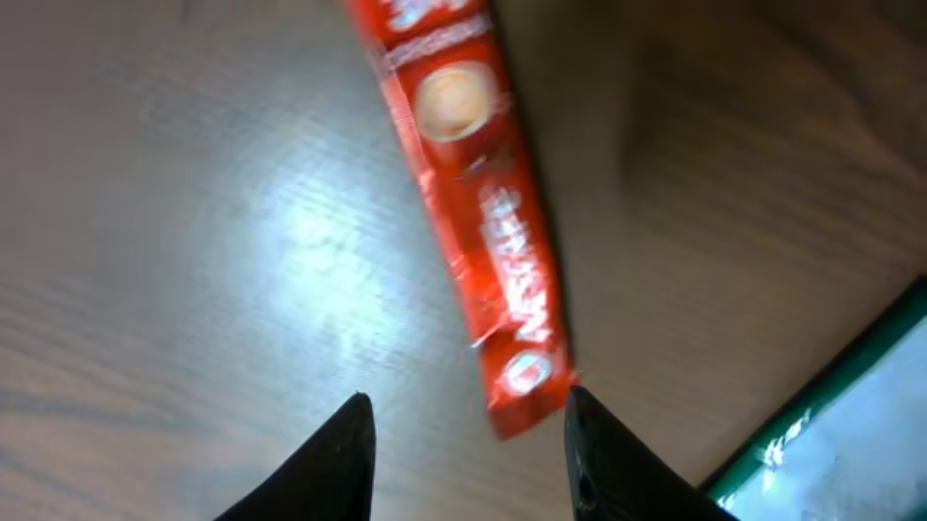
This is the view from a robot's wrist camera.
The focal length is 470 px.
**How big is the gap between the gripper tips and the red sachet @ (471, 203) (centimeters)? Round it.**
6 centimeters

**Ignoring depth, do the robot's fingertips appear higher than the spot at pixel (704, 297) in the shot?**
no

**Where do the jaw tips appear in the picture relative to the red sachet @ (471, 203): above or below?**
below

